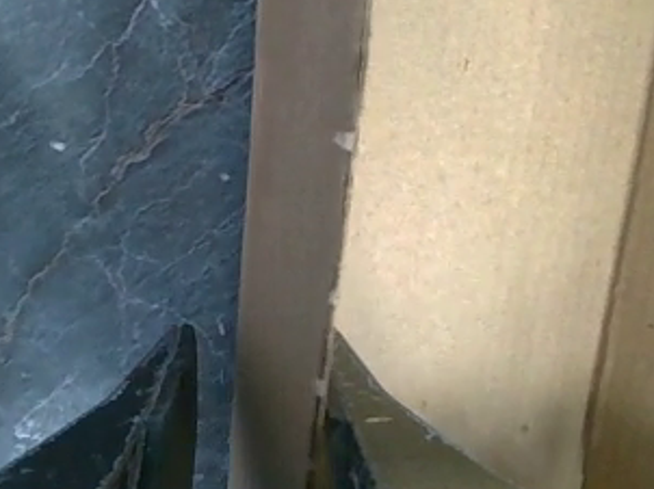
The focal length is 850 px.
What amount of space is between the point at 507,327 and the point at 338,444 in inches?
3.69

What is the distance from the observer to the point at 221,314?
15.8 cm

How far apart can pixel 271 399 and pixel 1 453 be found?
56 millimetres

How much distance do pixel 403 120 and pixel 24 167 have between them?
0.069 m

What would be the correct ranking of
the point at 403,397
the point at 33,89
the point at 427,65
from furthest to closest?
the point at 403,397, the point at 427,65, the point at 33,89

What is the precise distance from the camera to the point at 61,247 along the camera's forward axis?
0.469 ft

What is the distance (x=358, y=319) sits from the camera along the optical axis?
0.551 ft

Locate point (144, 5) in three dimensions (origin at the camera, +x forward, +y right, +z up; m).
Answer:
(0.136, -0.030, 0.039)

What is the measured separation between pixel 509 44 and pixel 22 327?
10.4cm

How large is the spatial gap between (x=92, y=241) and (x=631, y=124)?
11.3 cm

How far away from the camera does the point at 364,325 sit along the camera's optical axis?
0.555 ft

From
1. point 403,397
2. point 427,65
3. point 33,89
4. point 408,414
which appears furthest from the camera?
point 403,397

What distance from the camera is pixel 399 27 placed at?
154 mm

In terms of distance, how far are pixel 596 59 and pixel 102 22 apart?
0.321ft

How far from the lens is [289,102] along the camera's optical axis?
0.395ft

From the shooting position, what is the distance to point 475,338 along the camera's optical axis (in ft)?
0.598

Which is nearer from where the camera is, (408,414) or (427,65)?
(408,414)

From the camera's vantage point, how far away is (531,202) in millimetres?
178

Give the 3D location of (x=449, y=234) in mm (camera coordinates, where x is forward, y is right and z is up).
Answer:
(172, 24, 2)

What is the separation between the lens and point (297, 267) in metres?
0.118

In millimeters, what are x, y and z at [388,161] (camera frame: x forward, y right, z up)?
(161, 11, 16)

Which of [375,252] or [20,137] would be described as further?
[375,252]
